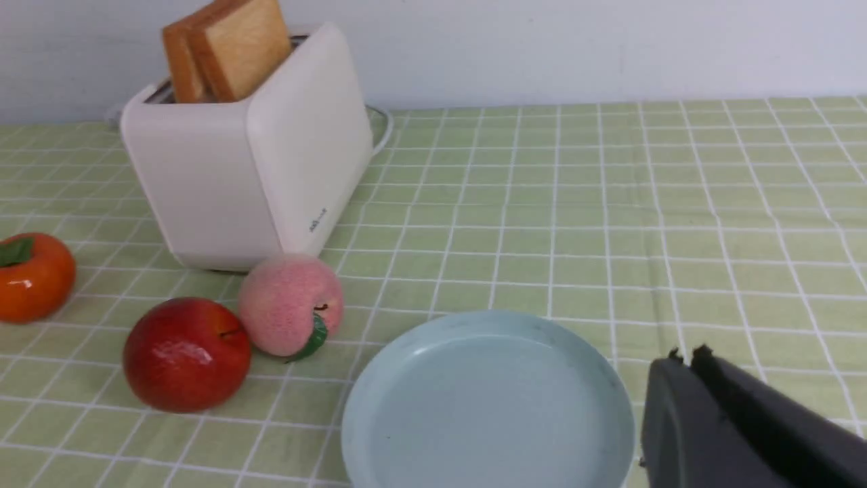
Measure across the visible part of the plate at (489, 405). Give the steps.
True size ≈ 18.7 cm
Edge pixels: (348, 399), (628, 399)
Size in the image = 628 − 348 = 280 px
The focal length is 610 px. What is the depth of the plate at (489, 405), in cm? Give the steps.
Depth = focal length × true size / size in the image = 610 × 18.7 / 280 = 40.7 cm
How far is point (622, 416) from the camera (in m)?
0.395
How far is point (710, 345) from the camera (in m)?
0.448
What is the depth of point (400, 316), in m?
0.509
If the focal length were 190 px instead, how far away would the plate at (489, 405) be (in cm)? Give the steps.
Depth = focal length × true size / size in the image = 190 × 18.7 / 280 = 12.7 cm
